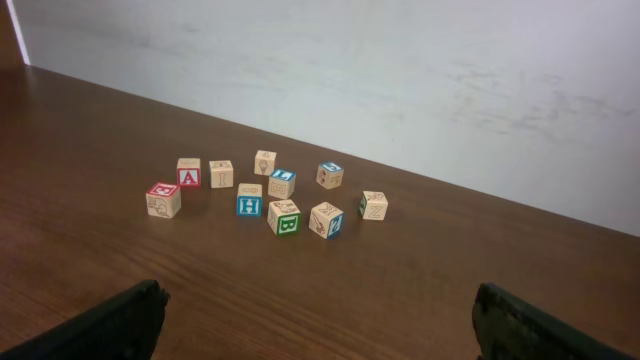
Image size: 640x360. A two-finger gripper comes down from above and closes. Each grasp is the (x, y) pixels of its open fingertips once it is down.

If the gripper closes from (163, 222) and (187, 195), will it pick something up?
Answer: Yes

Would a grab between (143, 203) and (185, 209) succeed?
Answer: Yes

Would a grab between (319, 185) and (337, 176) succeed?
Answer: Yes

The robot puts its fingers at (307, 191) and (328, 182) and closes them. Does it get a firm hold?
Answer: No

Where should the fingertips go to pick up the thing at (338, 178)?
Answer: [[310, 176], [347, 183]]

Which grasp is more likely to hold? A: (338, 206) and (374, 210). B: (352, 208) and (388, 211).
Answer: B

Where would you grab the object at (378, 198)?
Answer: [[353, 210], [388, 212]]

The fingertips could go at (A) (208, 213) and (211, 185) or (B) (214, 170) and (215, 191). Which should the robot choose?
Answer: B

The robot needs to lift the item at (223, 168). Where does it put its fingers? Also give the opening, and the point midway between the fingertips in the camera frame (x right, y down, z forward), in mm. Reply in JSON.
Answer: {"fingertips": [[206, 180], [236, 179]], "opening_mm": 42, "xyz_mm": [-140, 2, 475]}

